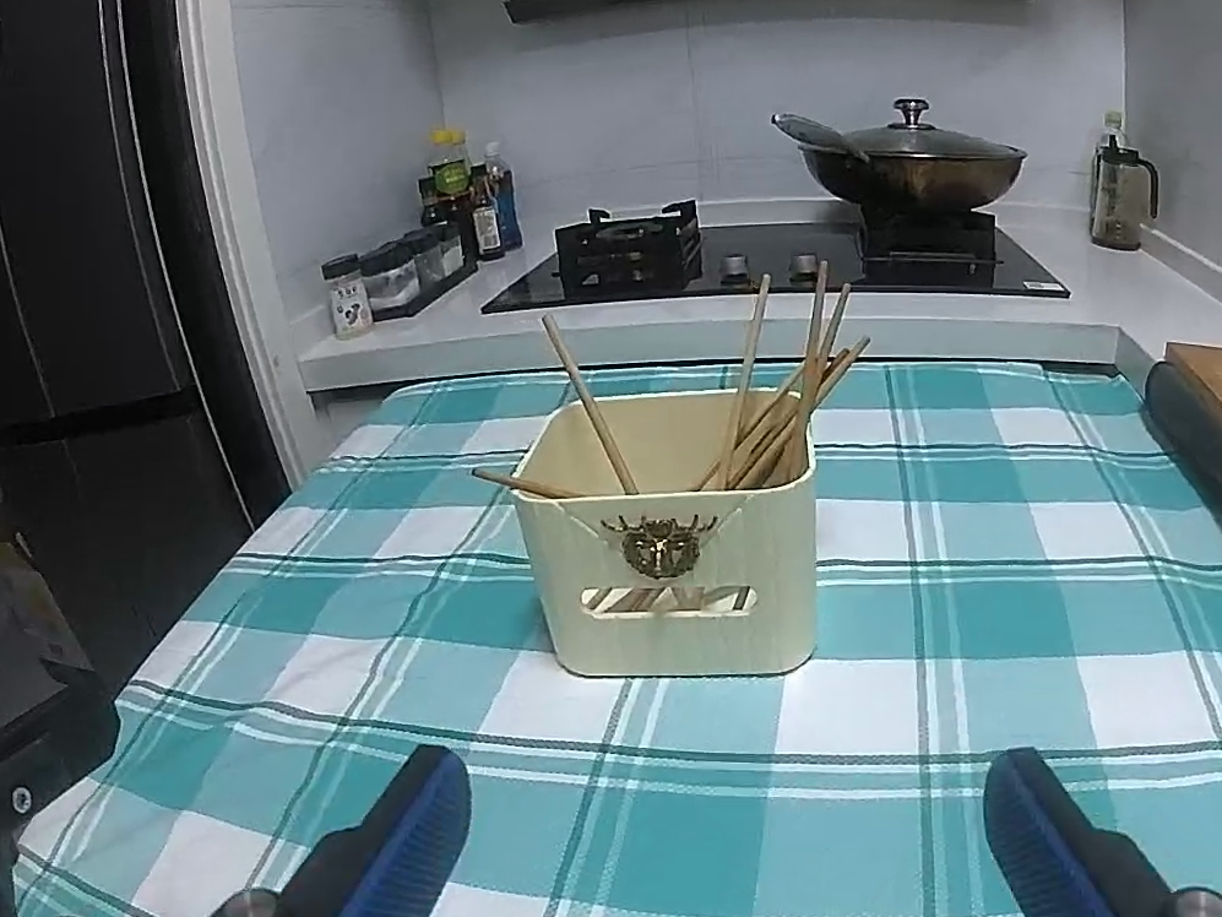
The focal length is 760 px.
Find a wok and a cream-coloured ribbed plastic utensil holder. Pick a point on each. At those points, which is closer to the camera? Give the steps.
Wok: pixel (916, 167), depth: about 84.4 cm
Cream-coloured ribbed plastic utensil holder: pixel (751, 560), depth: about 39.2 cm
Depths: 39.2 < 84.4
Answer: cream-coloured ribbed plastic utensil holder
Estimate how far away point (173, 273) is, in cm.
74.6
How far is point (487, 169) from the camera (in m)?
1.173
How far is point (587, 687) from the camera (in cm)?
44.3
